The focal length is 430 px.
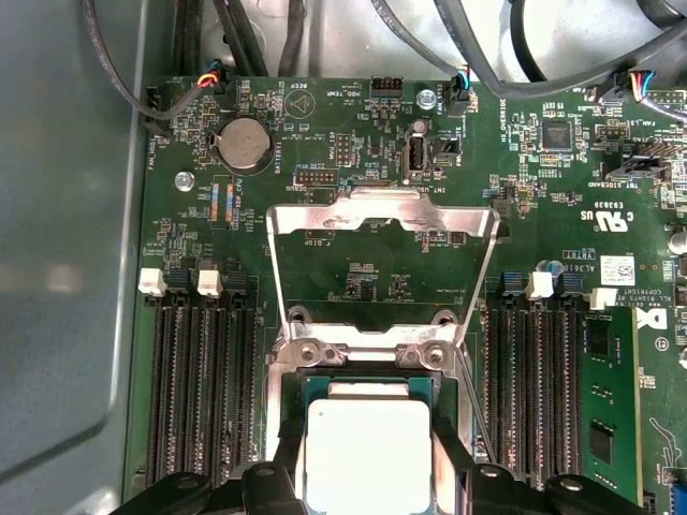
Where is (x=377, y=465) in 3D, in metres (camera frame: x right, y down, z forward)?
(0.012, 0.070, 0.146)

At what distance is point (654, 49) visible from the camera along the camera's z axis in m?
0.157

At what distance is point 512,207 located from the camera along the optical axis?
165mm

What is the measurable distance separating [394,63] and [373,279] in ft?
0.314

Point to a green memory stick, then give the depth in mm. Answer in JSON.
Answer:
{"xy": [607, 408], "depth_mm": 139}

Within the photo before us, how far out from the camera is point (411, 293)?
16.2 cm

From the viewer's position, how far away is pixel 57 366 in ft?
0.404

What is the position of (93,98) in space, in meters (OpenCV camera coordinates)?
(-0.080, -0.053, 0.136)

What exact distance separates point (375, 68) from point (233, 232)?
0.309 feet

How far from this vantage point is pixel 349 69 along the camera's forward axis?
0.609 ft

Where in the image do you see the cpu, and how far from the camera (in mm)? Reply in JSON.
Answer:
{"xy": [365, 444], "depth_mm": 147}

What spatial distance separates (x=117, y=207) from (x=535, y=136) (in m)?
0.161

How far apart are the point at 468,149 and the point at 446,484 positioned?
0.392ft

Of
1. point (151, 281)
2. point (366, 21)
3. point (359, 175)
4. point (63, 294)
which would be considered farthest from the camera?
point (366, 21)

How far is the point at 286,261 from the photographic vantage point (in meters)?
0.164

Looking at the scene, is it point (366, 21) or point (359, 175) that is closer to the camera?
point (359, 175)

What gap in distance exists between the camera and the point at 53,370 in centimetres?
12.1

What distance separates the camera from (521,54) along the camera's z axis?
0.175 metres

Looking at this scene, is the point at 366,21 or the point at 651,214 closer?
the point at 651,214
